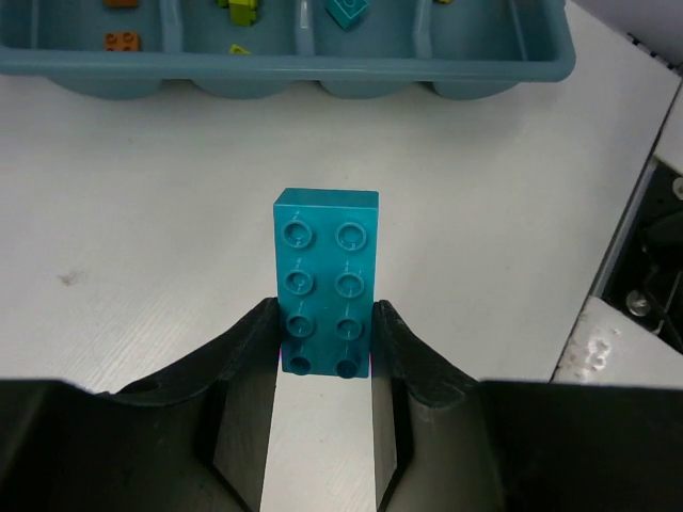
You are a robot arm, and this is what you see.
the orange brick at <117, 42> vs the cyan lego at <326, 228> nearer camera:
the cyan lego
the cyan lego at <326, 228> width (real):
2.9 cm
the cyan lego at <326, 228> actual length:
6.2 cm
